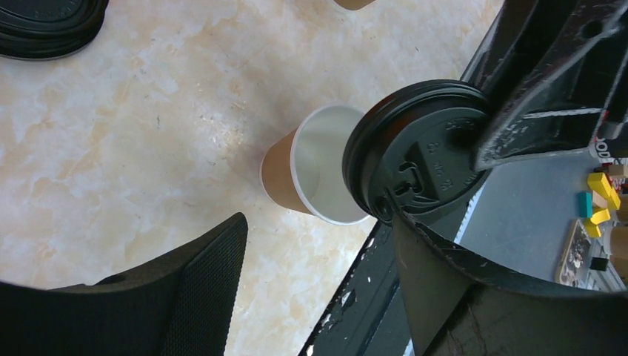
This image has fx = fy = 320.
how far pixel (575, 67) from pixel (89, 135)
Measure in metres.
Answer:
0.307 m
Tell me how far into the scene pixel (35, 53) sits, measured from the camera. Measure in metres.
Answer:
0.194 m
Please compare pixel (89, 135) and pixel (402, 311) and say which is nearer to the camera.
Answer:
pixel (89, 135)
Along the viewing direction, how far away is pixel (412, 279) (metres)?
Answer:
0.116 m
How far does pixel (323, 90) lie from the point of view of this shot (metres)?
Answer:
0.340 m
